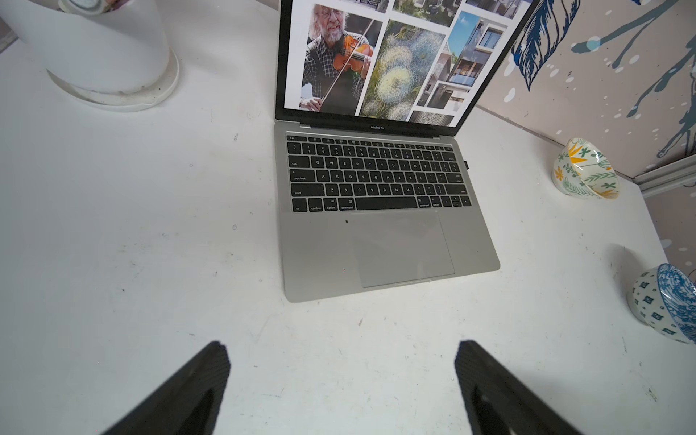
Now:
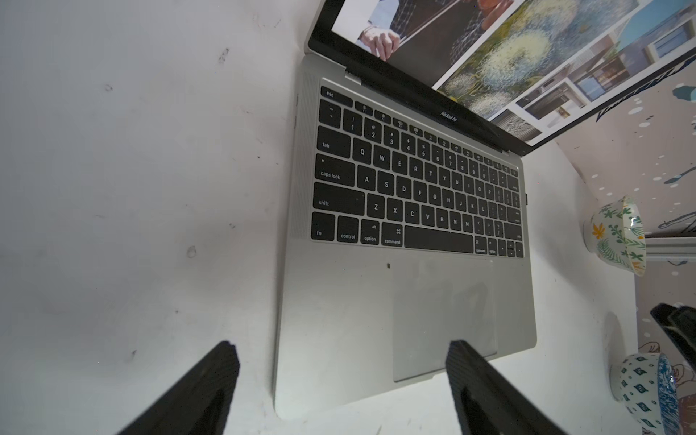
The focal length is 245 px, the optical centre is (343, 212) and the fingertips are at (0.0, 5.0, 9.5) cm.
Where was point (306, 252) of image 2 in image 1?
[291, 219]
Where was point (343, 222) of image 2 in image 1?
[311, 201]
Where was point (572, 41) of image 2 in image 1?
[422, 64]
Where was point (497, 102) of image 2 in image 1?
[403, 108]
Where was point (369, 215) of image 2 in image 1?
[328, 195]
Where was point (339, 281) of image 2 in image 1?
[315, 232]
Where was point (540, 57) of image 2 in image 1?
[409, 77]
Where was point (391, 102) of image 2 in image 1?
[332, 131]
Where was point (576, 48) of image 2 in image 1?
[428, 65]
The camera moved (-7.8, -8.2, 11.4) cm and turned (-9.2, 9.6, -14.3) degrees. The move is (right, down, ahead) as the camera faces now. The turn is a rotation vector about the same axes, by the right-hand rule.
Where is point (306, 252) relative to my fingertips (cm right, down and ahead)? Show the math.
Same point in image 1: (291, 219)
Lens distortion: small
Without the rotation = (291, 219) rotated by (9.2, -9.6, 14.3) degrees = (250, 160)
Shift in y = 160 − 252 = -92 px
Pixels from centre = 160 − 212 = -52 px
Depth = (focal length × move down − pixels from centre × move ahead) / shift = (245 × (-8.2) − (-52) × 11.4) / (-92) = (-2009 − (-592.8)) / (-92) = -1416.2 / (-92) = 15.4 cm
Right of the camera = (x − centre x) × depth / focal length = (306 − 343) × 15.4 / 245 = -2.3 cm
Down from the camera = (y − centre y) × depth / focal length = (252 − 212) × 15.4 / 245 = 2.5 cm
From the fingertips = (right, down, depth) − fingertips = (-2.3, 2.5, 15.4) − (0.0, 5.0, 9.5) = (-2.3, -2.5, 5.9) cm
Is that point where the fingertips would close? no
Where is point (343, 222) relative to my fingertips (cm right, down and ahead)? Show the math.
Same point in image 1: (311, 201)
Lens distortion: small
Without the rotation = (311, 201) rotated by (9.2, -9.6, 14.3) degrees = (276, 147)
Shift in y = 147 − 222 = -75 px
Pixels from centre = 147 − 212 = -65 px
Depth = (focal length × move down − pixels from centre × move ahead) / shift = (245 × (-8.2) − (-65) × 11.4) / (-75) = (-2009 − (-741)) / (-75) = -1268 / (-75) = 16.9 cm
Right of the camera = (x − centre x) × depth / focal length = (343 − 343) × 16.9 / 245 = 0.0 cm
Down from the camera = (y − centre y) × depth / focal length = (222 − 212) × 16.9 / 245 = 0.7 cm
From the fingertips = (right, down, depth) − fingertips = (0.0, 0.7, 16.9) − (0.0, 5.0, 9.5) = (0.0, -4.3, 7.4) cm
Is that point where the fingertips would close? no
